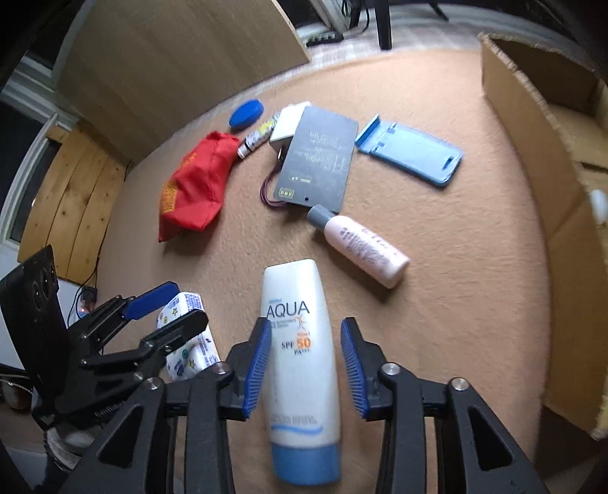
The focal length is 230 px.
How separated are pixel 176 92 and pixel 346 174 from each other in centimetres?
39.6

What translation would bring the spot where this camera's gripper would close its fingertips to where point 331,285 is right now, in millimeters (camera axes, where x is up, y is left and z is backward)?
(22, -16, -20)

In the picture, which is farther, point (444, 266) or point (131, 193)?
point (131, 193)

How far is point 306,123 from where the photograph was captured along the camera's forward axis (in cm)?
17.1

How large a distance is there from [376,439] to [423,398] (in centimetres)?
7.6

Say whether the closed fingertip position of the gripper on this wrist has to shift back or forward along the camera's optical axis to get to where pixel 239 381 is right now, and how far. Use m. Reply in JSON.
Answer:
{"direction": "back", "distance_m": 0.058}

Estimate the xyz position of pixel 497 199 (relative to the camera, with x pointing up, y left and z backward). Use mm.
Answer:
(41, -124, -109)

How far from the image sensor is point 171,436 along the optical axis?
52 millimetres

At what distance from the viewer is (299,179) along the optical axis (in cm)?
16.6

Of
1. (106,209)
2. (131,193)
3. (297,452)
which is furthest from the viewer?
(106,209)

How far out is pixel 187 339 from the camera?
0.471ft

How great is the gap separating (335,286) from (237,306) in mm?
83

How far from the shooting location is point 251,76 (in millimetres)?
281

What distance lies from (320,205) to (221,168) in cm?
12.0

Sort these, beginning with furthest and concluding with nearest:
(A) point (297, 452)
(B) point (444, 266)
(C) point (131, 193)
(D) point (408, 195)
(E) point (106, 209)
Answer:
(E) point (106, 209) > (C) point (131, 193) > (D) point (408, 195) > (B) point (444, 266) > (A) point (297, 452)

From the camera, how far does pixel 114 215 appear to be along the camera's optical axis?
477 millimetres

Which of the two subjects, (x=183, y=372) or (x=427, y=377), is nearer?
(x=427, y=377)

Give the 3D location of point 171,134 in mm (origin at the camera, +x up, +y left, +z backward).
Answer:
(288, 297, -406)

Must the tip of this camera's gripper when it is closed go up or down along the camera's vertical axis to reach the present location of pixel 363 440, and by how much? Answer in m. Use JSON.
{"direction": "down", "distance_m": 0.073}

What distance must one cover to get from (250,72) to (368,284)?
36.6 cm

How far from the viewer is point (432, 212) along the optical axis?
13.0 centimetres

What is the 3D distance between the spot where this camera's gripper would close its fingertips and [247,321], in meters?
0.063

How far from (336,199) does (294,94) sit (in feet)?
0.578

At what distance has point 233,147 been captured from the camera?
213 millimetres

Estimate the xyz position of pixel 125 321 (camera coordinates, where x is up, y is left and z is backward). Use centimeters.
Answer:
(-5.3, 16.3, -16.3)

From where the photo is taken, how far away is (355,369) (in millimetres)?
82
